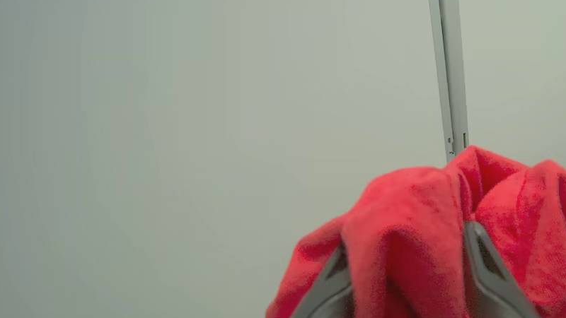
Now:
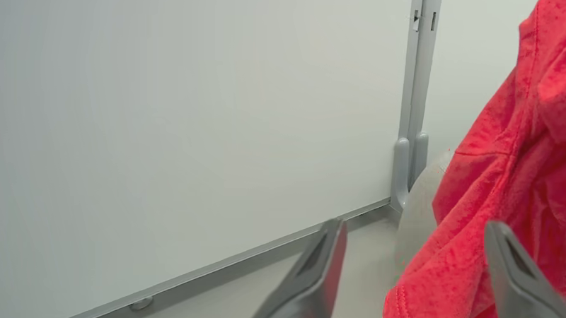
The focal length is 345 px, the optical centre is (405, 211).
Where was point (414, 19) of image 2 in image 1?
[448, 143]
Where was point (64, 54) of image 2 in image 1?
[190, 265]
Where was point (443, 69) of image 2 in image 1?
hidden
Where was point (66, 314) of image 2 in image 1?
out of view
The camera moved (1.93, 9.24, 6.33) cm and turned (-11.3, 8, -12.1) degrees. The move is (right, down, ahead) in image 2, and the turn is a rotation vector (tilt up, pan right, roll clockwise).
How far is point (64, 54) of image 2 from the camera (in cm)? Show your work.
In image 1: (190, 265)
Lens distortion: too large to triangulate
Depth by eye: about 37.3 cm
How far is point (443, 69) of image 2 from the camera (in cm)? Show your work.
In image 1: hidden, so can't triangulate
Depth by eye: about 79.2 cm
